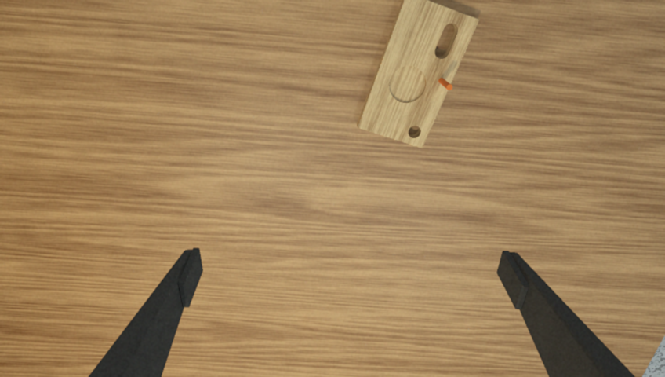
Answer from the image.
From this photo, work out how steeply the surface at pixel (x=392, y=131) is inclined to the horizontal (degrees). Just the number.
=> 0
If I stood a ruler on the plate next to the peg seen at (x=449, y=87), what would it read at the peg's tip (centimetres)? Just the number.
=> 3
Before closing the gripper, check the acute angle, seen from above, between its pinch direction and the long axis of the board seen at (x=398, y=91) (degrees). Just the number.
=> 73
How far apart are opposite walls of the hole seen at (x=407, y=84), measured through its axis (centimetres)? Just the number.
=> 4
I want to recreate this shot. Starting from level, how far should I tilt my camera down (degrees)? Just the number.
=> 65
